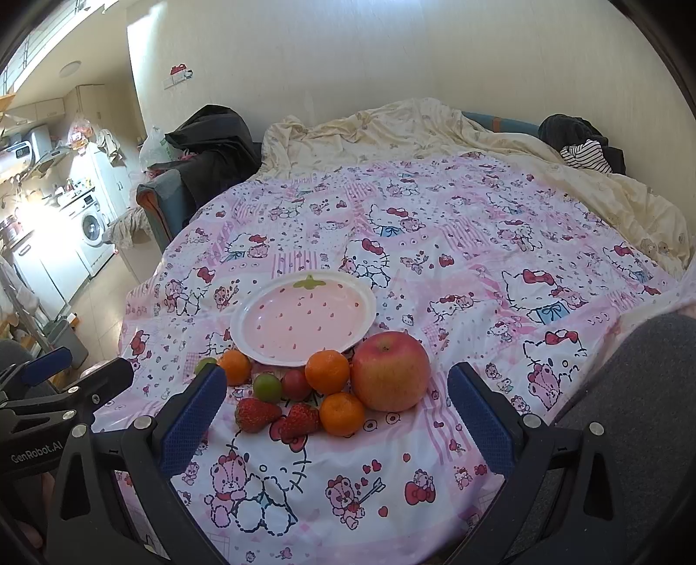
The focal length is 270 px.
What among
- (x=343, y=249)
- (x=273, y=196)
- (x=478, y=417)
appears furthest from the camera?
(x=273, y=196)

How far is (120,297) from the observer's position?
152.7 centimetres

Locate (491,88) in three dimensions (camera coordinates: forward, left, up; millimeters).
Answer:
(967, -839, 1095)

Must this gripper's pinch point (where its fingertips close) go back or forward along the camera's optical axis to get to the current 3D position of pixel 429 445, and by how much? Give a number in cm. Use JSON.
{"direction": "forward", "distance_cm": 6.8}

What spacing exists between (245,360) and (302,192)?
0.612 metres

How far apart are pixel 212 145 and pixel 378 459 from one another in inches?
55.01

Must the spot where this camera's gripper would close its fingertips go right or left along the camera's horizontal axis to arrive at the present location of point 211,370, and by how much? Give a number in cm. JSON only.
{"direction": "left", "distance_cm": 5.5}

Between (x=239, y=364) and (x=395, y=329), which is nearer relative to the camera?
(x=239, y=364)

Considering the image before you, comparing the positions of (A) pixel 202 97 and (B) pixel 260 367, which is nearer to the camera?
(B) pixel 260 367

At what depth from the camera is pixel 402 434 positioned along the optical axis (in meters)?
0.214

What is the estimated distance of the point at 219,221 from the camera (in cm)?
61.2

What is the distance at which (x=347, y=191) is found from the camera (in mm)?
720

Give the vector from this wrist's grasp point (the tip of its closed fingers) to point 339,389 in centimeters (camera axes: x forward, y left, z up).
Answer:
(11.5, -0.1, -6.0)

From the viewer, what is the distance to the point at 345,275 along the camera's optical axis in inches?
16.49

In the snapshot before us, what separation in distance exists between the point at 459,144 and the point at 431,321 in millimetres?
1175

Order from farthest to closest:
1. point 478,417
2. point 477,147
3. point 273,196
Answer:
point 477,147 → point 273,196 → point 478,417

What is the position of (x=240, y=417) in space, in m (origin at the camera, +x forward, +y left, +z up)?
(0.227, 0.094, -0.125)

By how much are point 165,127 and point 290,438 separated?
195.9cm

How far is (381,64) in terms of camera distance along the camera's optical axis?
50.94 inches

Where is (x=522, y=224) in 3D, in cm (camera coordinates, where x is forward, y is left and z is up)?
(46.1, -39.4, 13.7)

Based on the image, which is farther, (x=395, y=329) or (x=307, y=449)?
(x=395, y=329)

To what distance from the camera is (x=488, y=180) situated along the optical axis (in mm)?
695

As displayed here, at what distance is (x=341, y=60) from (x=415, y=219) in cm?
153.0

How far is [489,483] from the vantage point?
0.151 metres

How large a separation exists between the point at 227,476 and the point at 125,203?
340.9 centimetres

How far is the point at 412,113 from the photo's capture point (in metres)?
1.328

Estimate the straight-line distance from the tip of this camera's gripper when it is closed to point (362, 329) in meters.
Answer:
0.196
